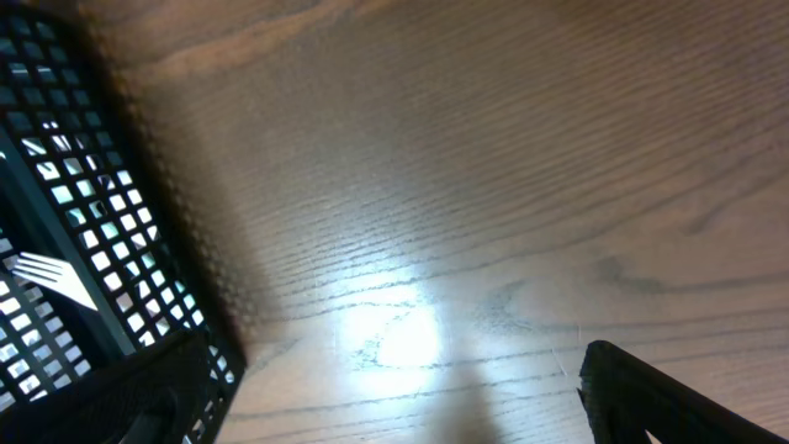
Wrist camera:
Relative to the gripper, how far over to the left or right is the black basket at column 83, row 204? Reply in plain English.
6.1 inches to the left to line up with the black basket.
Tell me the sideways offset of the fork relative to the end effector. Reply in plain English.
9.1 inches to the left, roughly.
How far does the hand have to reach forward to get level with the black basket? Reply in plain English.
It's 4.4 inches.
